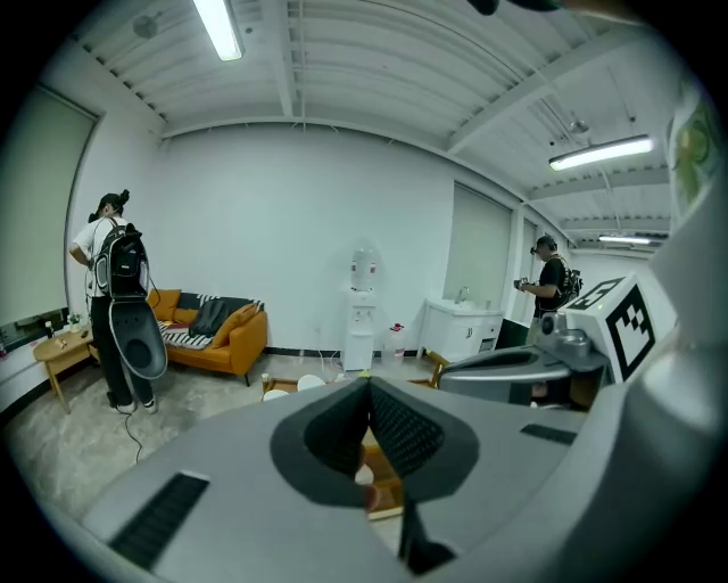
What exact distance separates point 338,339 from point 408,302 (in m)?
0.969

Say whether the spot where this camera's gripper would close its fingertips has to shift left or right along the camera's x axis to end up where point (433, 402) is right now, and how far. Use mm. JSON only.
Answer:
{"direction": "right", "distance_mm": 26}

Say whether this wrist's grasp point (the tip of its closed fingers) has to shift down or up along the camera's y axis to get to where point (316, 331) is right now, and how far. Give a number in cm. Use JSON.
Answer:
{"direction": "down", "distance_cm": 38.9}

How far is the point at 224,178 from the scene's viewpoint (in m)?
1.403

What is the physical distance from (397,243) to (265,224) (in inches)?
58.35

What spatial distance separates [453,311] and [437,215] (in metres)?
1.216

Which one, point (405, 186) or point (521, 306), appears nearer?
point (405, 186)

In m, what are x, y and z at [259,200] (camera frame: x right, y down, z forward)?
(-1.125, -1.007, 1.556)

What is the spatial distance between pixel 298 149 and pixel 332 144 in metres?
0.395

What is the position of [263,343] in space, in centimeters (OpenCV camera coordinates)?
(-110.2, 54.3, 168.4)

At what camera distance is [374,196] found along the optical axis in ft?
5.852

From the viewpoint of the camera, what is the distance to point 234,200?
4.887 ft

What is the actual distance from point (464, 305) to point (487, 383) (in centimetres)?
232.4

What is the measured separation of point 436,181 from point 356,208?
114.8 centimetres

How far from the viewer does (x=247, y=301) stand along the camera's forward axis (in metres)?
1.670

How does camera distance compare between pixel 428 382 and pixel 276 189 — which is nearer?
pixel 428 382

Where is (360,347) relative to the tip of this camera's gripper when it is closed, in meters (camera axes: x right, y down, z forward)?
(-0.049, 0.510, 1.624)

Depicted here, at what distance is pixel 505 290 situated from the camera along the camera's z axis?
258.2 centimetres

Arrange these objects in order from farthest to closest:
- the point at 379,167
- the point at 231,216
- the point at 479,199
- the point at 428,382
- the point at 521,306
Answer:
the point at 521,306, the point at 479,199, the point at 379,167, the point at 231,216, the point at 428,382

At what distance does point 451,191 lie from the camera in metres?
1.959

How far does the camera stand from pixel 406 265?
198.8cm

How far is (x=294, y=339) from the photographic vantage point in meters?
1.892

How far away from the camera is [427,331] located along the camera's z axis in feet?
6.780

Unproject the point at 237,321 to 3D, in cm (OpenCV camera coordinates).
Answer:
(-101.9, 22.4, 118.7)

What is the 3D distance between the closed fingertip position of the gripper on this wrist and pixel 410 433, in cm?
4.8

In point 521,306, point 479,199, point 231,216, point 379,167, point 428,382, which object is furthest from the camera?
point 521,306

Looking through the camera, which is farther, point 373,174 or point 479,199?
point 479,199
